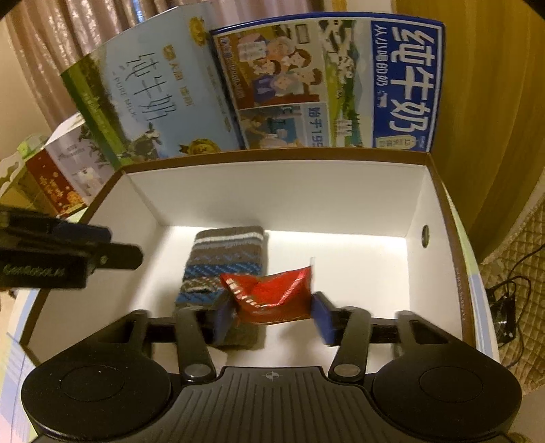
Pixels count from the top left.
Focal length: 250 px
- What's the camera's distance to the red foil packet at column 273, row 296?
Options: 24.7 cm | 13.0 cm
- 13.0 cm
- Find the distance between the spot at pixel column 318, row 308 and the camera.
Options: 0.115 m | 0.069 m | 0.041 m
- 0.115 m
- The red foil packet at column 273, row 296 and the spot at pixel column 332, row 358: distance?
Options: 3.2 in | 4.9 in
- 4.9 in
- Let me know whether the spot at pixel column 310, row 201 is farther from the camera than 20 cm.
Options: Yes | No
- Yes
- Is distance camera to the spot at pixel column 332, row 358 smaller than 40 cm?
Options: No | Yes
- Yes
